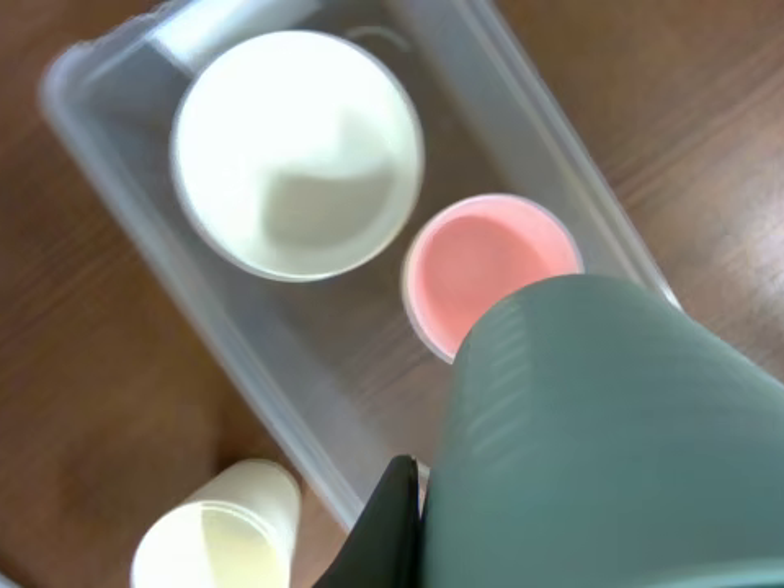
Sliding the container at (322, 353) over to the white bowl at (299, 157) would move it in the image in this vertical direction: up.
Carrying the white bowl at (299, 157) to the pink bowl at (492, 245) means a horizontal move to the right in the frame.
Carrying the container at (322, 353) to the pink bowl at (492, 245) means a horizontal move to the right in the frame.
Looking at the image, the pink bowl at (492, 245) is positioned relative to the container at (322, 353) in this vertical direction: up.
